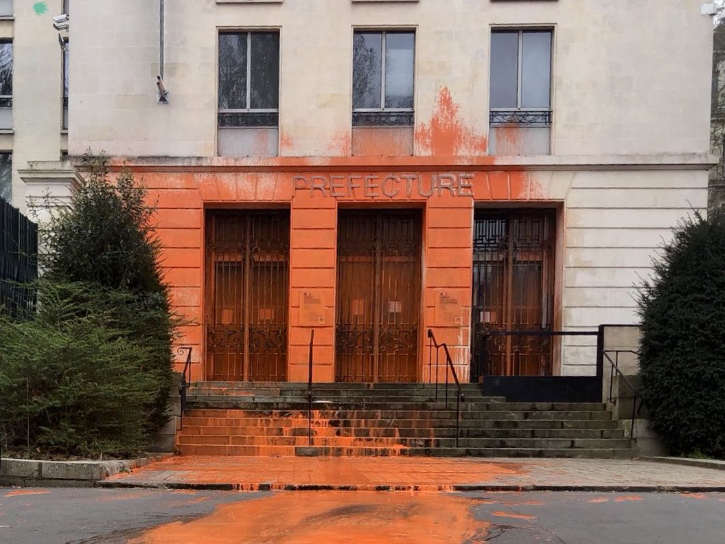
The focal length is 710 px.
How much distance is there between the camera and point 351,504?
7.28 metres

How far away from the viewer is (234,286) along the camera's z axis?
53.3ft

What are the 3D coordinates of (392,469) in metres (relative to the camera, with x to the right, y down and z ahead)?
(0.41, 2.70, 9.73)

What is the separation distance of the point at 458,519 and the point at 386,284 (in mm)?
9837

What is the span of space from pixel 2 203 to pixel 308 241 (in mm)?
5915

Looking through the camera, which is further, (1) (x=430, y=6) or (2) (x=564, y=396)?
(1) (x=430, y=6)

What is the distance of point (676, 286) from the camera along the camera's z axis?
1167 cm

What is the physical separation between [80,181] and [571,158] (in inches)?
394

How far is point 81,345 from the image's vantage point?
30.3 ft

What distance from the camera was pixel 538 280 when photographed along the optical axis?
1603 cm

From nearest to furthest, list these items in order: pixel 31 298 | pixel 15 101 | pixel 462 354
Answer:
pixel 31 298, pixel 462 354, pixel 15 101

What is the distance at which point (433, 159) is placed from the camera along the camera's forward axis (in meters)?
15.3

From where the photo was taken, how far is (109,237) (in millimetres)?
10649

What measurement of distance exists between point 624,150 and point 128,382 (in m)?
11.3

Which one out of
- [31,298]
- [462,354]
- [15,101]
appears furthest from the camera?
[15,101]

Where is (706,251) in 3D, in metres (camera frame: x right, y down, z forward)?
(5.62, -0.33, 11.54)

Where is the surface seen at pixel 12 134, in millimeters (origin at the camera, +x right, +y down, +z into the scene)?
(-12079, -4755, 24876)

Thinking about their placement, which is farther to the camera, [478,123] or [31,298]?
[478,123]

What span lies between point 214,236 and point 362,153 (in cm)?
388

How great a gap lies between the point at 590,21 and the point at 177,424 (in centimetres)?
1188

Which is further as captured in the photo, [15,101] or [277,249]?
[15,101]

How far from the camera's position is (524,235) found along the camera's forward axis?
16.1 m

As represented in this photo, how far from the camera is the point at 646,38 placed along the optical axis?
50.3 ft
